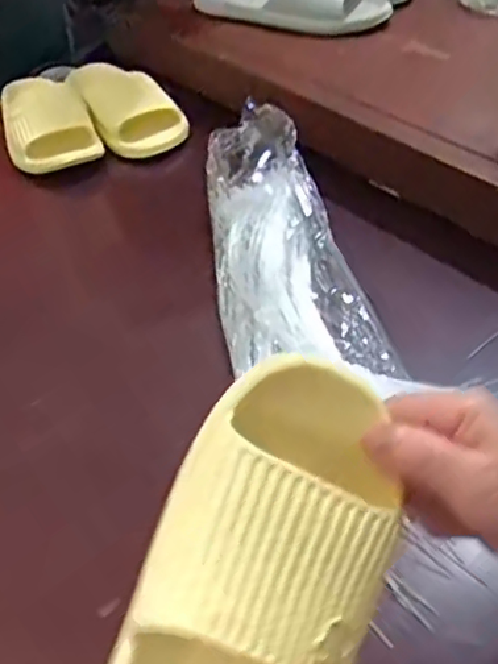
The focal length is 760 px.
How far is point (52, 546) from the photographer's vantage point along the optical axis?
568 mm

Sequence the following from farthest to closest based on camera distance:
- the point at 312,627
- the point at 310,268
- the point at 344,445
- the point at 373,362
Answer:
the point at 310,268 > the point at 373,362 > the point at 344,445 > the point at 312,627

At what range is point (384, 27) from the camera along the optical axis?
102.1cm

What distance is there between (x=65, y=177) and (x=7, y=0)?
89.0cm

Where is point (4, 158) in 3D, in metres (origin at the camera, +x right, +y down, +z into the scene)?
(-0.303, -0.215, 0.986)

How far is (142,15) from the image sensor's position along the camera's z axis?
46.64 inches

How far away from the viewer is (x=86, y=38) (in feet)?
4.11

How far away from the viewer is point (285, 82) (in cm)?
88.9

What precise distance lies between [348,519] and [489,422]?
80mm

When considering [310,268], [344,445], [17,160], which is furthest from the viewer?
[17,160]

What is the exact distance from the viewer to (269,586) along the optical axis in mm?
304

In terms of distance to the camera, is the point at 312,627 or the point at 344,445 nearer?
the point at 312,627

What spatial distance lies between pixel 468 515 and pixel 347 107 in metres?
0.59

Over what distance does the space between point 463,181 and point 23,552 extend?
0.51 meters

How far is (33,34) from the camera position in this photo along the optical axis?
1681mm

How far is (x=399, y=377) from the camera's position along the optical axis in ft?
2.05

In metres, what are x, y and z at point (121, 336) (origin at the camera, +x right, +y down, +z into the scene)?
(-0.115, 0.005, 0.702)

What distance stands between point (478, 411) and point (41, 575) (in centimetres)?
36.4

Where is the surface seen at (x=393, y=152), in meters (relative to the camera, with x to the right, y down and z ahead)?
(0.150, -0.186, 0.788)

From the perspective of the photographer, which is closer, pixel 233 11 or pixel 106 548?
pixel 106 548

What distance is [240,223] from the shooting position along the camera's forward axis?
77.9cm

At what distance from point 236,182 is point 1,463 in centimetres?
37.9

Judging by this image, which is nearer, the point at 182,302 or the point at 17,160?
the point at 182,302
